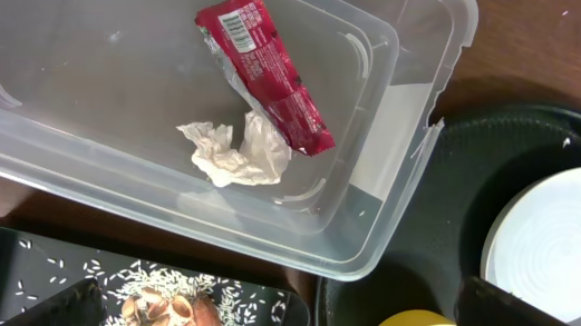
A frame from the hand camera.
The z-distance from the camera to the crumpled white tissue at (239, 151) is 11 inches.
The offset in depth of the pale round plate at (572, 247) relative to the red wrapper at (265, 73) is 4 inches.
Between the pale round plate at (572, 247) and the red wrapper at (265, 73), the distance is 14 inches.
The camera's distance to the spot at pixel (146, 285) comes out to 12 inches.
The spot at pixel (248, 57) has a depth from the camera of 11 inches.
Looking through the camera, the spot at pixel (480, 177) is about 13 inches away.
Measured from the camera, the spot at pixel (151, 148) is 11 inches away.
